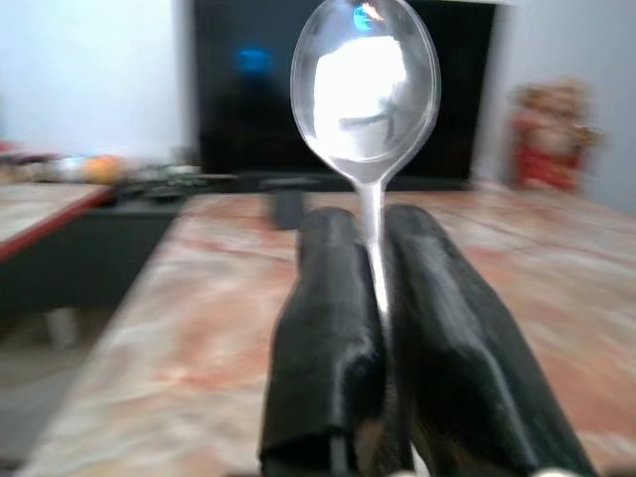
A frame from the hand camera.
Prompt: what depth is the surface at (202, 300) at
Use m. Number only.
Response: 0.425

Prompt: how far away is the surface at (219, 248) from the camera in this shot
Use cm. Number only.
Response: 56.1

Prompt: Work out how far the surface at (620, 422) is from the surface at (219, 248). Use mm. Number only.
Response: 467

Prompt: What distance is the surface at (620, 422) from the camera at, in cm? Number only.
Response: 27.4

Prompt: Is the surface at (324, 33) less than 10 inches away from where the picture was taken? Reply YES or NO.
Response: YES

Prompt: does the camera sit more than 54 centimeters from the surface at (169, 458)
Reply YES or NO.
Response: NO

